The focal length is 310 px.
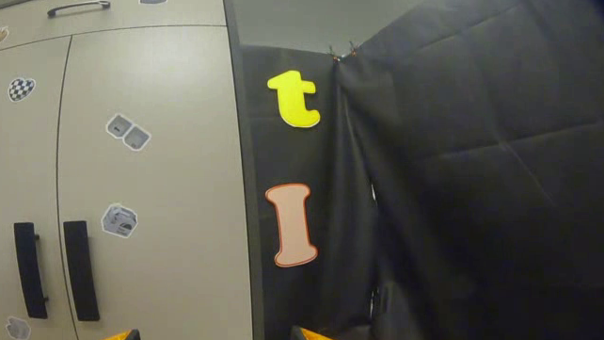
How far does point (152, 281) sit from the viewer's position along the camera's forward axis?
0.317m

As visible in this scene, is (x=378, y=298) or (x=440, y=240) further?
(x=378, y=298)

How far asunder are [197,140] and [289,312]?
2.801 ft

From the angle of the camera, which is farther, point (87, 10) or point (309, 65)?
point (309, 65)

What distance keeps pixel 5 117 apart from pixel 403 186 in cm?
105.0

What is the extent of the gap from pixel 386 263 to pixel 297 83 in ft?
2.803

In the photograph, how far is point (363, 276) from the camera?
3.427 ft

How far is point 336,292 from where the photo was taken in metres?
1.046

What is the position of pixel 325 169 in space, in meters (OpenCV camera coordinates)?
(0.089, -0.005, 1.157)

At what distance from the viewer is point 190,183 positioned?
1.190 ft

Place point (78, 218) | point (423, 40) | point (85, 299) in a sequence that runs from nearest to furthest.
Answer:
point (85, 299), point (78, 218), point (423, 40)

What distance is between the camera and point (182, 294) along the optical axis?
328mm

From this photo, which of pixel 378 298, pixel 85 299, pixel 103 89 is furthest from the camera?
pixel 378 298

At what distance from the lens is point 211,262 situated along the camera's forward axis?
352mm

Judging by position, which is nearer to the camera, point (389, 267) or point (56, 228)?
point (56, 228)

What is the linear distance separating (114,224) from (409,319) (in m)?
1.000

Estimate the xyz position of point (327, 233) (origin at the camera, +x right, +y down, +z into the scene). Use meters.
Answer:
(0.102, 0.259, 1.102)

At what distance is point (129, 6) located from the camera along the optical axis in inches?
15.38

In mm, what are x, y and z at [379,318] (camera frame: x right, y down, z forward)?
(328, 599, 988)

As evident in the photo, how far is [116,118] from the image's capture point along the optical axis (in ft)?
1.123

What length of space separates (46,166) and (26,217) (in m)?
0.083

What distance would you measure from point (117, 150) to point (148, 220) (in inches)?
4.47

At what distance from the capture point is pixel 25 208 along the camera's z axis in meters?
0.264
